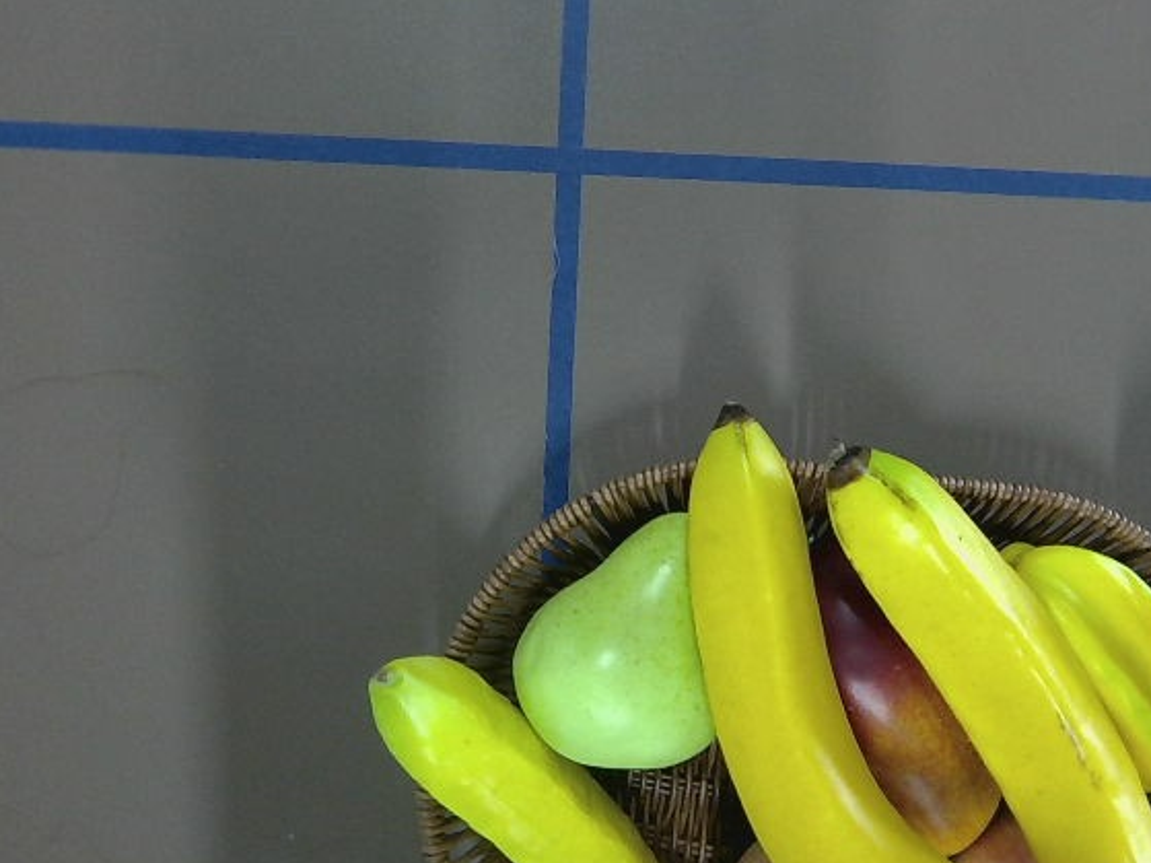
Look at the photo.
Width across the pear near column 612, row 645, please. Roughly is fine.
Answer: 6 cm.
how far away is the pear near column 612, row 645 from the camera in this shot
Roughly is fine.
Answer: 31 cm.
